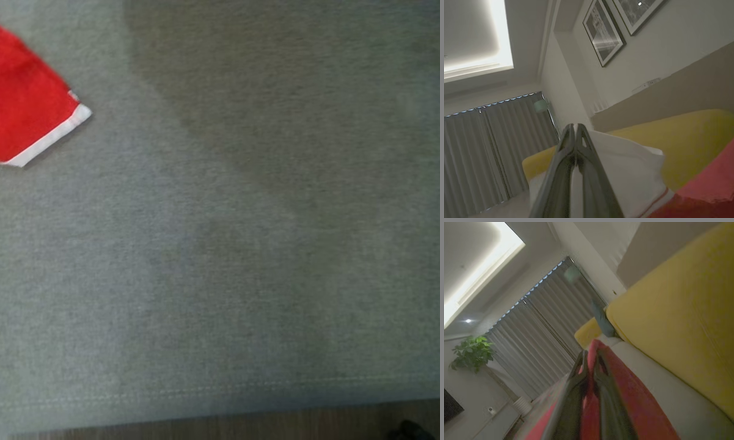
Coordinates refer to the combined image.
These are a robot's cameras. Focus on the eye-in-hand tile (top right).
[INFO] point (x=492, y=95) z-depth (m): 3.17
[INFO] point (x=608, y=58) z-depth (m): 1.61
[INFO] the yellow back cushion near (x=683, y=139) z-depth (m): 0.56
